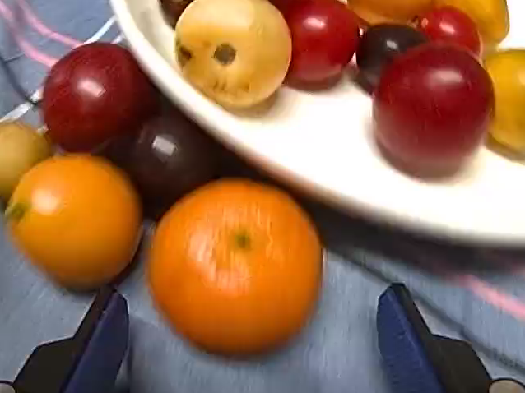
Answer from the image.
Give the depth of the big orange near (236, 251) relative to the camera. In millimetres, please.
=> Around 113 millimetres.
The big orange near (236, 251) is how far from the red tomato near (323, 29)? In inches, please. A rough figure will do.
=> Around 4 inches.
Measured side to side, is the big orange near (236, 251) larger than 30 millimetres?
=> Yes.
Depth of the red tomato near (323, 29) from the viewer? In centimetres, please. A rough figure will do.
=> Around 17 centimetres.
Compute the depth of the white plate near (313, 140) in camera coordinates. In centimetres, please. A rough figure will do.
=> Around 17 centimetres.
